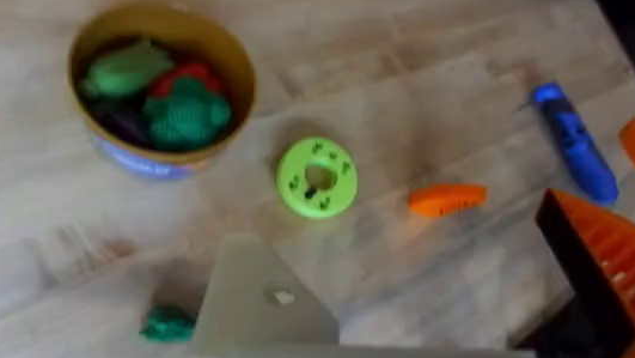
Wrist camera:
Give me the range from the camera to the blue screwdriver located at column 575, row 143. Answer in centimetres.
The blue screwdriver located at column 575, row 143 is at a depth of 67.3 centimetres.
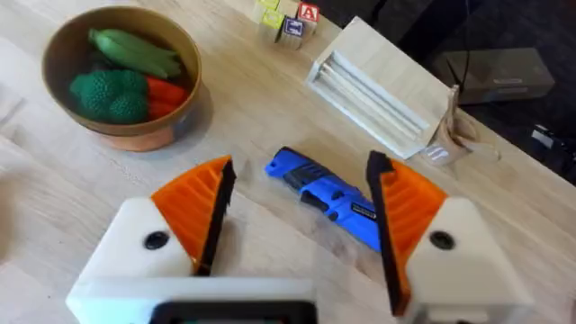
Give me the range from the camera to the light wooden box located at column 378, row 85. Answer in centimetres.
The light wooden box located at column 378, row 85 is at a depth of 48.2 centimetres.
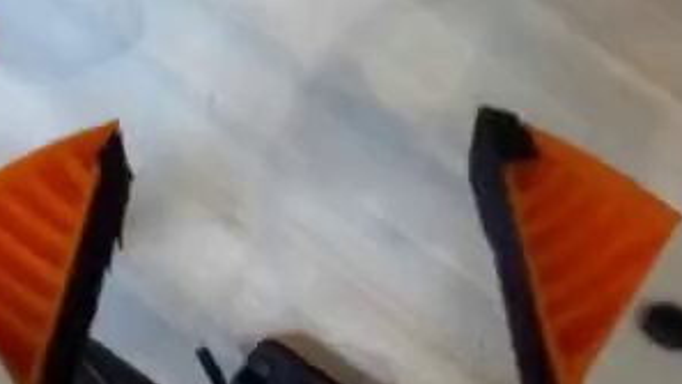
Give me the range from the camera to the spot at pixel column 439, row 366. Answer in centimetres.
The spot at pixel column 439, row 366 is at a depth of 53.3 centimetres.
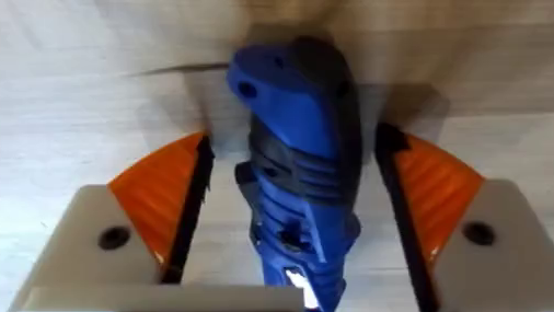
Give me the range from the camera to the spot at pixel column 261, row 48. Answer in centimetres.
The spot at pixel column 261, row 48 is at a depth of 17.6 centimetres.
